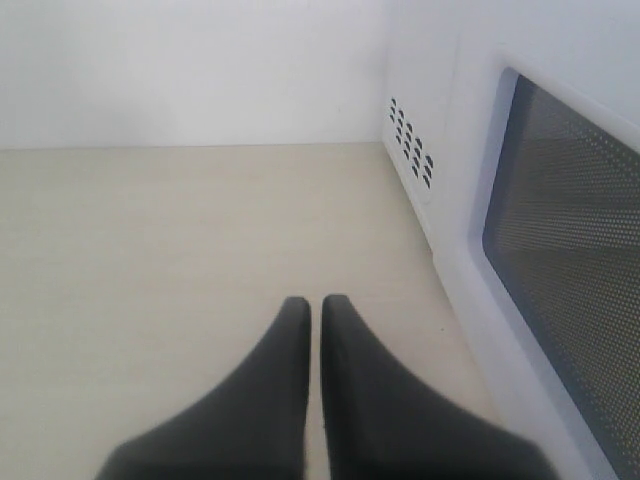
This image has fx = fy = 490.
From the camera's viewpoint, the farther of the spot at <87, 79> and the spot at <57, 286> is the spot at <87, 79>.
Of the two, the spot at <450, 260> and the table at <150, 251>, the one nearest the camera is the spot at <450, 260>.
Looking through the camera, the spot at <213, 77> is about 61 cm away.
